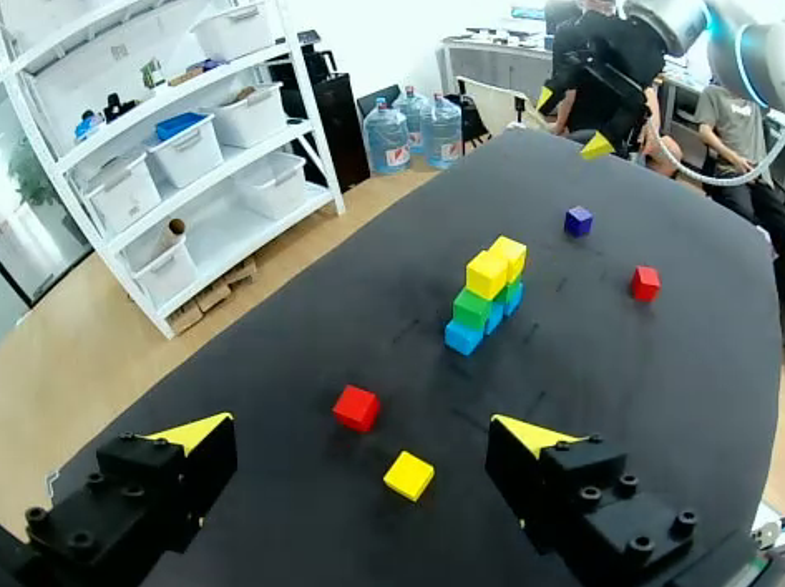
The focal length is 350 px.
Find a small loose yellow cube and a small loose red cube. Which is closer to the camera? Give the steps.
Small loose yellow cube: pixel (409, 475), depth ≈ 25.2 cm
Small loose red cube: pixel (355, 407), depth ≈ 30.6 cm
Comparison: 25.2 < 30.6
Closer: small loose yellow cube
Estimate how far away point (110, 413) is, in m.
1.23
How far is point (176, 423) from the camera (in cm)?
35.3
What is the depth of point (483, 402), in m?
0.31
